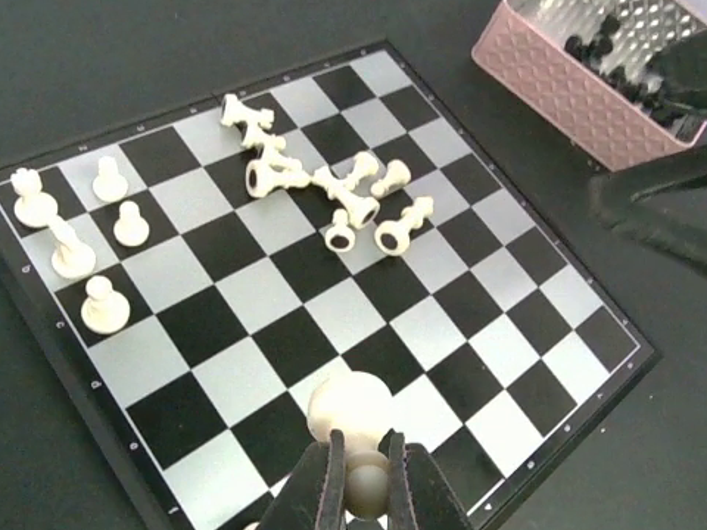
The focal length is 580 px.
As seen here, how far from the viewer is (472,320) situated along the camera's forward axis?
1.026 feet

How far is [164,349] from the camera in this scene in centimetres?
26.0

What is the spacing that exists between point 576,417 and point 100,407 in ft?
0.769

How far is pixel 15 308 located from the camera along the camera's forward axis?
10.48 inches

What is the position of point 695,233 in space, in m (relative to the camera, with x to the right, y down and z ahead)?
(0.109, -0.010, 0.180)

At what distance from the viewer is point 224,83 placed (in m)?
0.363

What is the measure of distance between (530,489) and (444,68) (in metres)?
0.299

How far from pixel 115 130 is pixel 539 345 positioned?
25.7cm

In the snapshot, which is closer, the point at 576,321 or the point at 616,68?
the point at 576,321

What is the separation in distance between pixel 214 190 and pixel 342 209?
0.070 meters

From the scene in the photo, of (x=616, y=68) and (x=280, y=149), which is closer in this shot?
(x=280, y=149)

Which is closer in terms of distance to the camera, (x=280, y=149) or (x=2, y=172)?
(x=2, y=172)

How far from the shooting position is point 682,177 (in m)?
0.189

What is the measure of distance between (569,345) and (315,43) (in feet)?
0.858

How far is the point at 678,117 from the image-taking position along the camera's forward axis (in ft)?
1.523

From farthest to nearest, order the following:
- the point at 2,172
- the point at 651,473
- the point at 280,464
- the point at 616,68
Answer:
the point at 616,68 → the point at 651,473 → the point at 2,172 → the point at 280,464

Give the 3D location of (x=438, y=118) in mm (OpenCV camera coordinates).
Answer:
(56, -96, 381)

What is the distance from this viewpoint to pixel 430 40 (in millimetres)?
442

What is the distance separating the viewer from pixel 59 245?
0.841 ft

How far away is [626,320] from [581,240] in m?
0.066

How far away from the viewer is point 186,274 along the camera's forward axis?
0.280m

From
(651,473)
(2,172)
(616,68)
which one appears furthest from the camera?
(616,68)

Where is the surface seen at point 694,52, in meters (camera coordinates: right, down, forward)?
(0.080, -0.050, 0.133)
